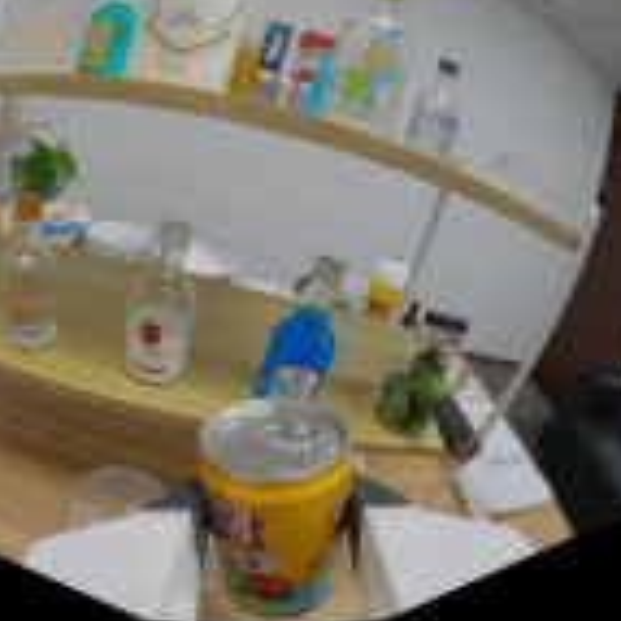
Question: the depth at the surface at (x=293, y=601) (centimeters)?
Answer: Maybe 10.8 centimeters.

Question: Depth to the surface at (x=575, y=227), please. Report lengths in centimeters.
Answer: 228.6 centimeters, roughly.

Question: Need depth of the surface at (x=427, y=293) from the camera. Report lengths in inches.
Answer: Roughly 92.0 inches.

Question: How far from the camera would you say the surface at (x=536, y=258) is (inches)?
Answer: The camera is 92.3 inches from the surface at (x=536, y=258).

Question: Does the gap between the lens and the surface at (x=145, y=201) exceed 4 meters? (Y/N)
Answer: N.

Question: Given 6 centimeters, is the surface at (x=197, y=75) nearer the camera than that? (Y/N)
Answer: N.

